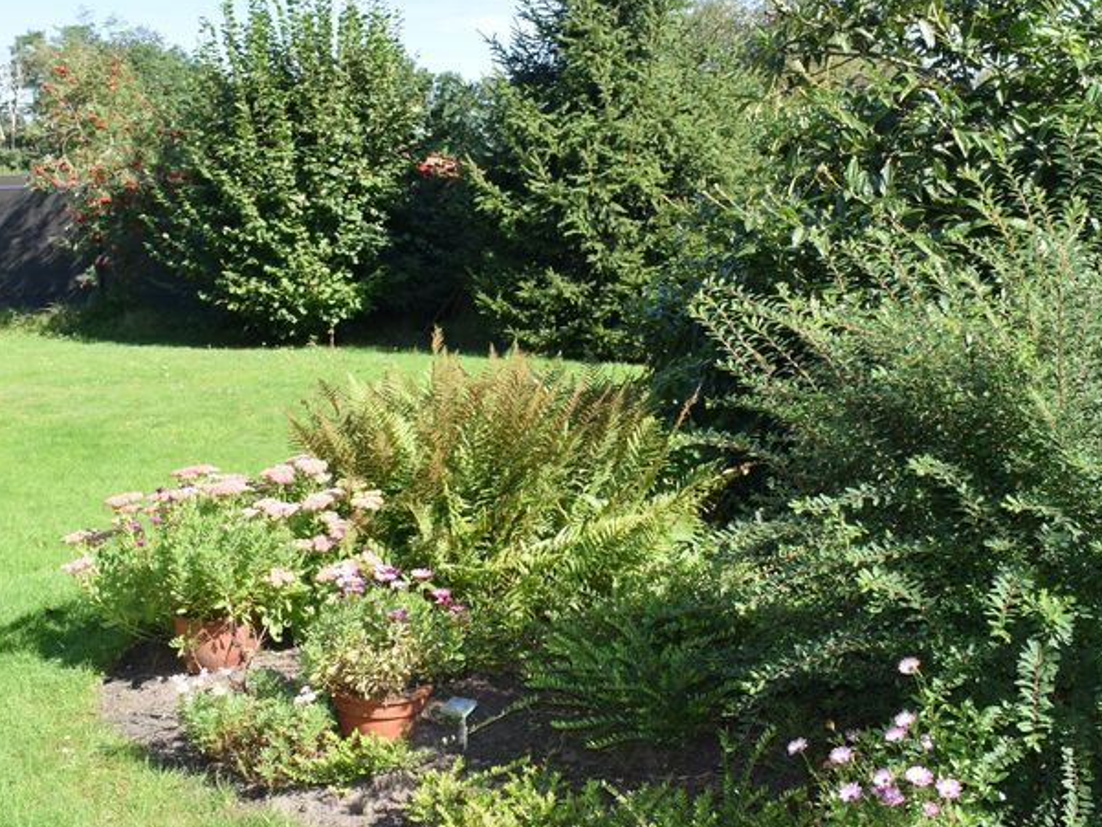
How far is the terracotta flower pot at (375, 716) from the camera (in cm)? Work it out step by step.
Edge pixels: (331, 699), (431, 692)
Actual span ≈ 30.0 cm
Apparent span = √((431 − 331)² + (699 − 692)²) = 100 px
Focal length ≈ 1190 px
Distance = focal length × actual span ÷ apparent span = 1190 × 30.0 ÷ 100 = 357.0 cm
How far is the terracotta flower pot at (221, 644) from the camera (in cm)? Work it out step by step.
Edge pixels: (176, 640), (260, 640)
Actual span ≈ 29.6 cm
Apparent span = 260 − 176 = 84 px
Distance = focal length × actual span ÷ apparent span = 1190 × 29.6 ÷ 84 = 419.3 cm
